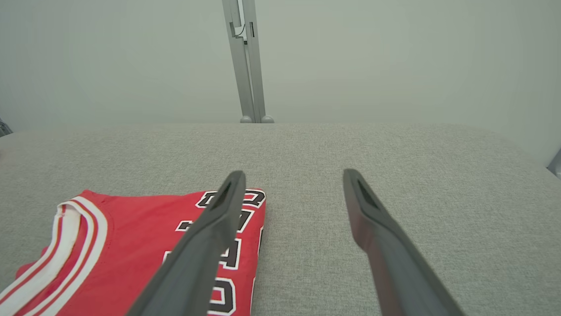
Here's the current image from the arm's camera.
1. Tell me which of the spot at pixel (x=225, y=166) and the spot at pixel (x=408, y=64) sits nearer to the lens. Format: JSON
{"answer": "spot at pixel (x=225, y=166)"}
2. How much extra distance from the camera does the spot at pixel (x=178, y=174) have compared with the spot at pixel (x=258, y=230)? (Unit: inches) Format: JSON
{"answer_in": 4.2}
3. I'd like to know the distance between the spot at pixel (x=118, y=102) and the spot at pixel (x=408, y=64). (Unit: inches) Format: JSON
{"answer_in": 34.6}
